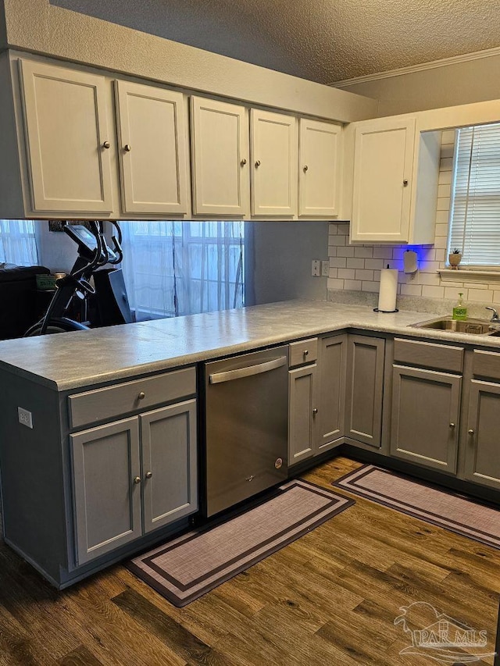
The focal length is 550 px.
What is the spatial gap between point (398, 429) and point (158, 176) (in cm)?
188

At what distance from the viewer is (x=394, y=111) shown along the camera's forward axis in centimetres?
356

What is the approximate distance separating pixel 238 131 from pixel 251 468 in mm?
1749

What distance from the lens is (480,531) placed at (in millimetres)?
2592

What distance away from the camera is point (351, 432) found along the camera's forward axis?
3.34 meters

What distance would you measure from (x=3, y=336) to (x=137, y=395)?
11.7 feet

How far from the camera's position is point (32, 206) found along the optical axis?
216cm

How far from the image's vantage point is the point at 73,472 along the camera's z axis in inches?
79.7

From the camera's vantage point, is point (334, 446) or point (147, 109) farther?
point (334, 446)

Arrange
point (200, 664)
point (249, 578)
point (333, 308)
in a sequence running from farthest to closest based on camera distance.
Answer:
point (333, 308) → point (249, 578) → point (200, 664)

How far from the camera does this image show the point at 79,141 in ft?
7.46

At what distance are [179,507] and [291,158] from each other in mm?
2038

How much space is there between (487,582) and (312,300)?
2.26m

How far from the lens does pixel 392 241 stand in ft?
11.0

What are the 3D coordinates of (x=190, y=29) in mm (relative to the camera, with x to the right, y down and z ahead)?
(-310, -1578, 2850)

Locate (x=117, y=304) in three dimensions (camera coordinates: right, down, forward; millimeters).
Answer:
(-1321, -288, 5473)

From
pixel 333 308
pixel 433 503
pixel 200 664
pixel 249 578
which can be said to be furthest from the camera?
pixel 333 308

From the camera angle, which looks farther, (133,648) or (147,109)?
(147,109)

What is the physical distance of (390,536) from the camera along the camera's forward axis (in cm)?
256

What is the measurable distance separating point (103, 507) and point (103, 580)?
328 mm

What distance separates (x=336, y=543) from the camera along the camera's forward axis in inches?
98.0

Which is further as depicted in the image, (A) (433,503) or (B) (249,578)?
(A) (433,503)

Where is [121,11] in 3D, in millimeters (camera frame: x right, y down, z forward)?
(-613, -1535, 2617)
